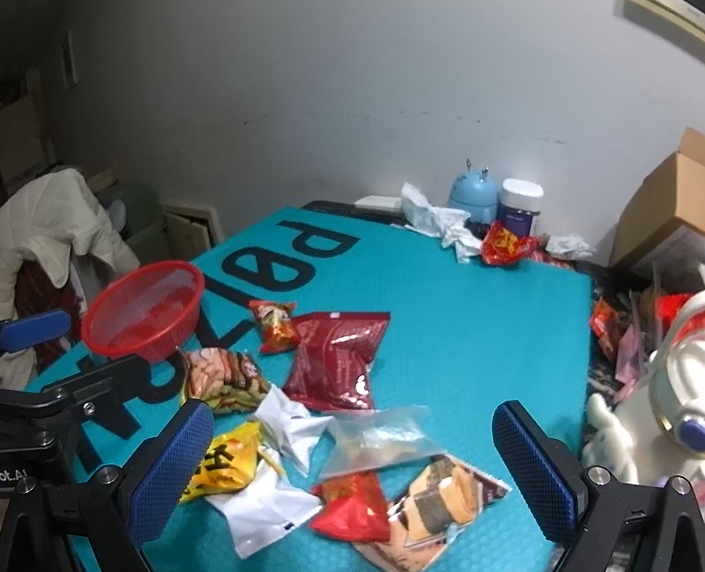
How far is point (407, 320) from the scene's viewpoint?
1.264ft

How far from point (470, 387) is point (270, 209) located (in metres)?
0.730

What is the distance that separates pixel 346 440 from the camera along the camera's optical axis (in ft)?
0.751

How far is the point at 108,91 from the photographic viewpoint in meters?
1.039

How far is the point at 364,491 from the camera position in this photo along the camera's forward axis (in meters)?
0.202

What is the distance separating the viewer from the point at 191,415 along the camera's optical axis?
89mm

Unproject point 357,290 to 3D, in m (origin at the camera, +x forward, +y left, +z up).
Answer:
(0.441, -0.006, -0.006)

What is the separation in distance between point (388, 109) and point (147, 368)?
584mm

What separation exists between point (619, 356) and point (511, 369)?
14.6 cm

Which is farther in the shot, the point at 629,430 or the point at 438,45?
the point at 438,45

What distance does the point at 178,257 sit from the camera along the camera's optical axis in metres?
1.254

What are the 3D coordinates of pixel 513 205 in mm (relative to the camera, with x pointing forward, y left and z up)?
(471, -246, 126)

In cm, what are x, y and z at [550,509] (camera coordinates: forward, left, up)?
(5.9, -4.9, -5.4)

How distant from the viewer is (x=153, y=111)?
3.060 ft

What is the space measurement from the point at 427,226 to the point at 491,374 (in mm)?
297

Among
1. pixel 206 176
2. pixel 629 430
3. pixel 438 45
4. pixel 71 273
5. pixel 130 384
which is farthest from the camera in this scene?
pixel 206 176

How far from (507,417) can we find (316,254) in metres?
0.452

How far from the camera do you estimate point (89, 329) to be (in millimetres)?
331

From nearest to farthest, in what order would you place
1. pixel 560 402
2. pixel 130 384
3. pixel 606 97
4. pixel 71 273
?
pixel 130 384, pixel 560 402, pixel 606 97, pixel 71 273

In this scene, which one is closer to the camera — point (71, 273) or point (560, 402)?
point (560, 402)

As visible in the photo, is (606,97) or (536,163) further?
(536,163)

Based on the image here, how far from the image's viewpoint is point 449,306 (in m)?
0.399

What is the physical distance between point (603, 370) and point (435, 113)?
47.2 cm
